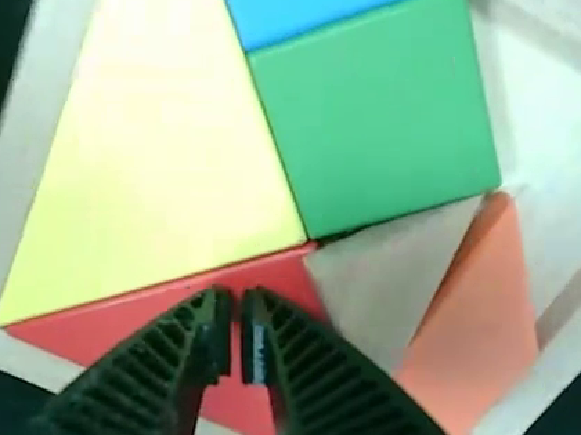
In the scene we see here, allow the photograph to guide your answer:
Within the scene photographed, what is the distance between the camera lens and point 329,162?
115 millimetres

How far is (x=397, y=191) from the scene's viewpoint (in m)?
0.12

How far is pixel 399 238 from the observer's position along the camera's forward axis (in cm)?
11.8

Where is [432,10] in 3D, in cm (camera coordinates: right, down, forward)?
(2.3, -3.4, 10.3)

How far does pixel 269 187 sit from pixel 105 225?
3.3 cm

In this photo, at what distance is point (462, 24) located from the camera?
0.10 metres

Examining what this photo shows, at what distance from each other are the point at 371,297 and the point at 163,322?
4.0cm

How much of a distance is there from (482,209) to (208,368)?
0.06m

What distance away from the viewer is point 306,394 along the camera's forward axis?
97mm

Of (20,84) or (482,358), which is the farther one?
(482,358)

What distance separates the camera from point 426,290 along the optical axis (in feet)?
0.40

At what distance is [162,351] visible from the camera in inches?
4.28

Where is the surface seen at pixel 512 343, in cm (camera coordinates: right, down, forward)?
(4.5, 2.6, 13.0)

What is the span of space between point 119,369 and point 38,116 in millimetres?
48

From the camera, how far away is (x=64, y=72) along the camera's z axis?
110 millimetres

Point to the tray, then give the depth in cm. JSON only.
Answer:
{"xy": [577, 165], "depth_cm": 12.0}
